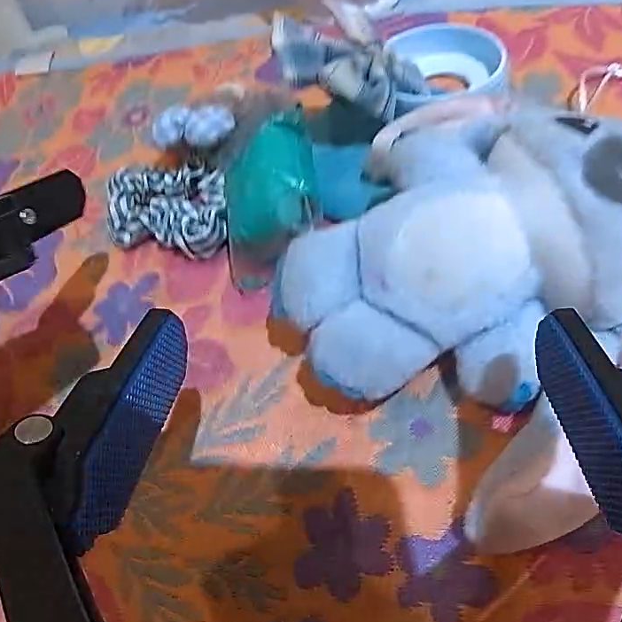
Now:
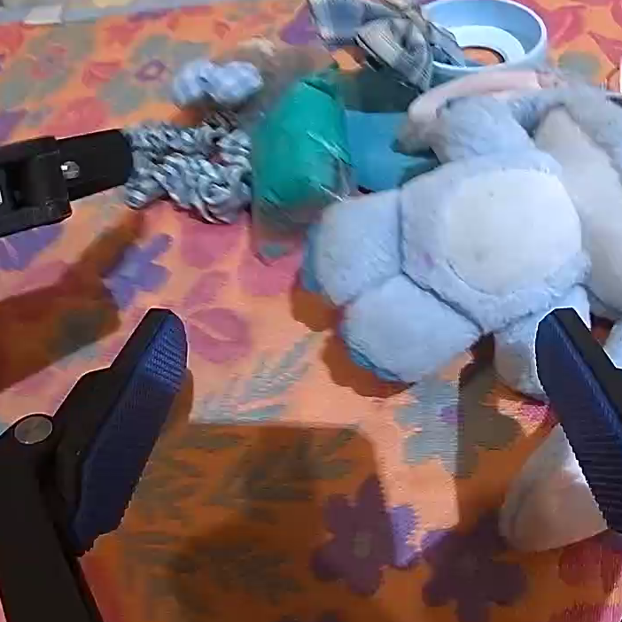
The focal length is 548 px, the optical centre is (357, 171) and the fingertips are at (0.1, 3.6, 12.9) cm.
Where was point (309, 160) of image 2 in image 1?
[276, 197]
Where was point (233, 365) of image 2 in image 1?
[217, 391]
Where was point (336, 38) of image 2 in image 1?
[299, 79]
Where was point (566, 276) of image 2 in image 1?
[518, 291]
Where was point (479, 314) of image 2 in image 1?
[436, 332]
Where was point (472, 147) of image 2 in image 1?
[425, 175]
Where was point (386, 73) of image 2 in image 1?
[350, 108]
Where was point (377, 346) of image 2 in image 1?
[343, 367]
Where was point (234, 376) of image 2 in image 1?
[218, 401]
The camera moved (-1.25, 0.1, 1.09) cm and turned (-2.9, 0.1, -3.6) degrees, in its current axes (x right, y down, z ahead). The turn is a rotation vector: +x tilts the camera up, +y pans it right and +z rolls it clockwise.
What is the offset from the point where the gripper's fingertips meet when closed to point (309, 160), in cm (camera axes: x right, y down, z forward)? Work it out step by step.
In image 1: (276, 197)
Lens distortion: small
Without the rotation = (276, 197) rotated by (2.9, -0.1, 3.6) degrees = (274, 164)
Shift in x = 274 - 309 = -35 px
Pixels from centre = 274 - 357 = -83 px
Depth = (focal length * move right - pixels from centre * move ahead) / shift = (548 * (-1.25) - (-83) * 1.09) / (-35) = (-685 - (-90.47)) / (-35) = -594.53 / (-35) = 17.0 cm
Right of the camera = (x - centre x) * depth / focal length = (309 - 357) * 17.0 / 548 = -1.5 cm
Down from the camera = (y - centre y) * depth / focal length = (160 - 171) * 17.0 / 548 = -0.3 cm
Offset = (right, down, depth) - fingertips = (-1.5, -0.3, 17.0) - (0.1, 3.6, 12.9) = (-1.6, -3.9, 4.1) cm
Between the fingers? no
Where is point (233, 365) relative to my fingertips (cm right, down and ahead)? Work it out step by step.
In image 1: (217, 391)
Lens distortion: too large to triangulate
Estimated depth ~ 16.2 cm
Right of the camera ~ -3.9 cm
Down from the camera ~ 6.1 cm
Offset = (right, down, depth) - fingertips = (-3.9, 6.1, 16.2) - (0.1, 3.6, 12.9) = (-4.0, 2.5, 3.3) cm
Between the fingers? no
